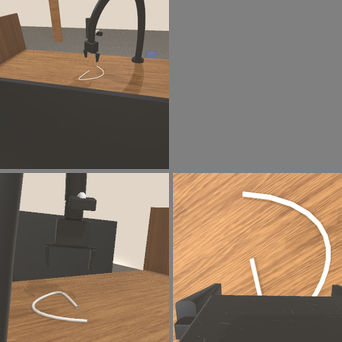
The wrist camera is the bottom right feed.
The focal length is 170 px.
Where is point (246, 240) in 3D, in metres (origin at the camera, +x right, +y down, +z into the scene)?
(-0.016, -0.024, 0.240)

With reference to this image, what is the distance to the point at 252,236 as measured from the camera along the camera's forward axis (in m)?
0.238

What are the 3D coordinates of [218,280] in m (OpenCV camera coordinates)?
(-0.058, 0.035, 0.255)

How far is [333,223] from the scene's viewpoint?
230 millimetres

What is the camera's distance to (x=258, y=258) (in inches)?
9.66

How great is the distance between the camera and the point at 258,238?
23.8cm

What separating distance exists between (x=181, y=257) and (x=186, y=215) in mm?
61

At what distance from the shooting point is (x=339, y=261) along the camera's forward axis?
0.241 metres

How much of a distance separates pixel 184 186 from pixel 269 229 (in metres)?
0.128

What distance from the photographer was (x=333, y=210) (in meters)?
0.226

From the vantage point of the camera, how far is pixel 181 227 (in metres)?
0.239

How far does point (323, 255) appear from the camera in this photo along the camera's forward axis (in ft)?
0.789

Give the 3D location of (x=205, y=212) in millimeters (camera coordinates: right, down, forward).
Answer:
(-70, -61, 233)

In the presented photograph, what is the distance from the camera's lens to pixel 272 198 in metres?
0.219
